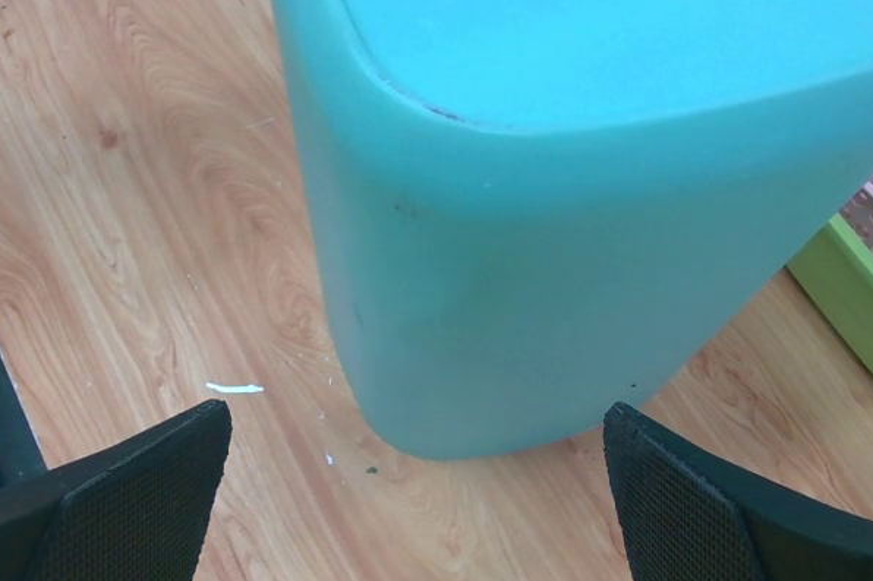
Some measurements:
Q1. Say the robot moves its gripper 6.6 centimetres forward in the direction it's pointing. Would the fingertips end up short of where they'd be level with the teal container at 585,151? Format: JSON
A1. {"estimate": false}

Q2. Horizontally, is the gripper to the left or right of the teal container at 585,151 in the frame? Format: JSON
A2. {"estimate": "left"}

